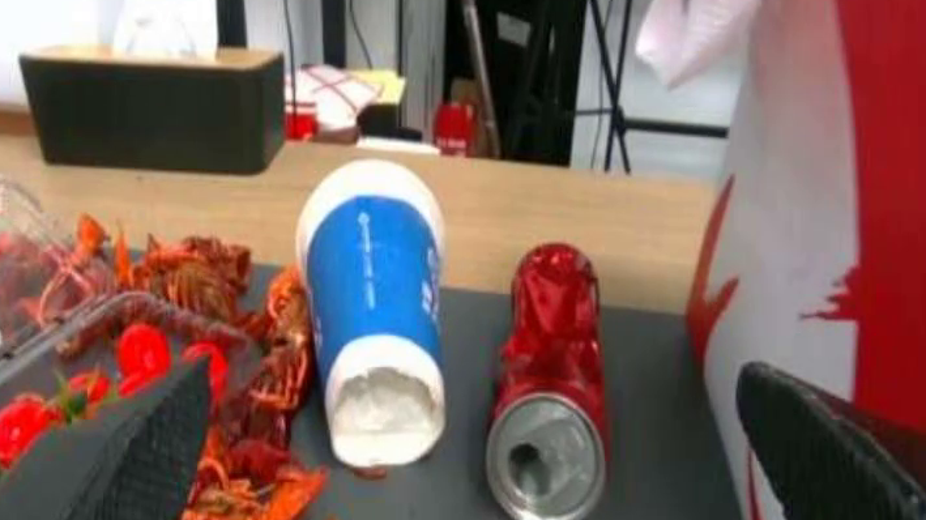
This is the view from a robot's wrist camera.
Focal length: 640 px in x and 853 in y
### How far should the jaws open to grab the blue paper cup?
6.6 cm

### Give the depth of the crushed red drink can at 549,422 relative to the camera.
28.5 cm

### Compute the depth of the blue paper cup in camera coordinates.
34.4 cm

